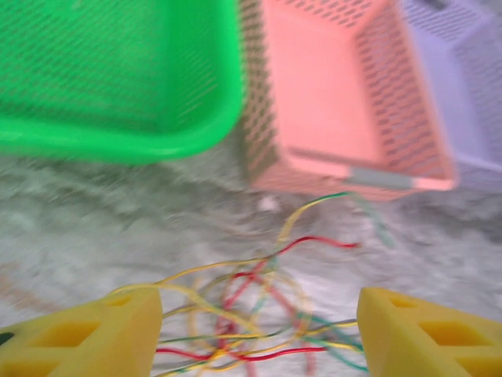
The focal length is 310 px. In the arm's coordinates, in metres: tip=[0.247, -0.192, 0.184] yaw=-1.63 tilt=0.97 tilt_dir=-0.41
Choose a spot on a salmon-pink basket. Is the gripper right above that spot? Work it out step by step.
Salmon-pink basket: pixel (340, 117)
Going straight down, the gripper lands at: (159, 321)
Offset right in the picture ≈ 0.193 m
Offset up in the picture ≈ 0.243 m
Picture right, in the arm's axes = (cos(yaw), sin(yaw)) = (cos(-1.63), sin(-1.63)) = (-0.059, -0.998)
Picture up, in the arm's axes = (-sin(yaw), cos(yaw)) = (0.998, -0.059)
Move = offset right × picture right + offset up × picture up = 0.193 × (-0.059, -0.998) + 0.243 × (0.998, -0.059) = (0.231, -0.207) m
Goal = tip + move = (0.247, -0.192) + (0.231, -0.207) = (0.478, -0.399) m
Length of the move = √(0.231² + (-0.207)²) = 0.310 m
Lined up (within 0.02 m)? 0.310 ≥ 0.02, so no
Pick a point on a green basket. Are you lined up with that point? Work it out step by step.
Green basket: pixel (131, 82)
Going straight down, the gripper lands at: (159, 321)
Offset right in the picture ≈ -0.055 m
Offset up in the picture ≈ 0.202 m
Picture right, in the arm's axes = (cos(yaw), sin(yaw)) = (cos(-1.63), sin(-1.63)) = (-0.059, -0.998)
Picture up, in the arm's axes = (-sin(yaw), cos(yaw)) = (0.998, -0.059)
Move = offset right × picture right + offset up × picture up = -0.055 × (-0.059, -0.998) + 0.202 × (0.998, -0.059) = (0.205, 0.043) m
Goal = tip + move = (0.247, -0.192) + (0.205, 0.043) = (0.452, -0.149) m
Length of the move = √(0.205² + 0.043²) = 0.209 m
Lined up (within 0.02 m)? 0.209 ≥ 0.02, so no
